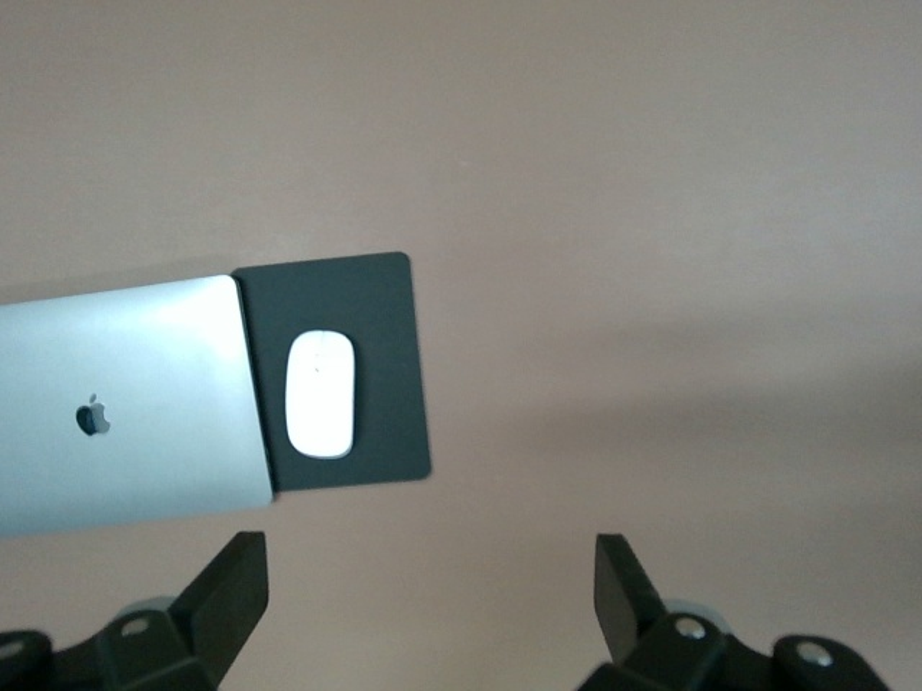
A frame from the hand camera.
For a two-finger grasp, how wide is the white mouse? Give it in mm. A rough figure will do.
58 mm
Please, the length of the white mouse? Give it in mm. A rough figure will do.
114 mm
